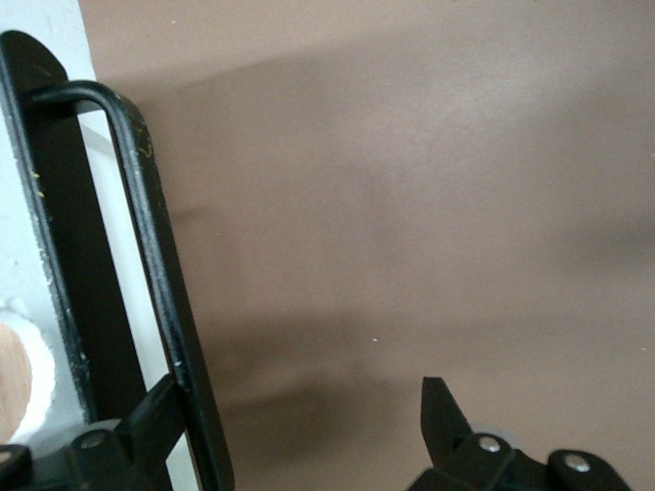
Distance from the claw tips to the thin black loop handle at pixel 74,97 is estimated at 5.9 inches.
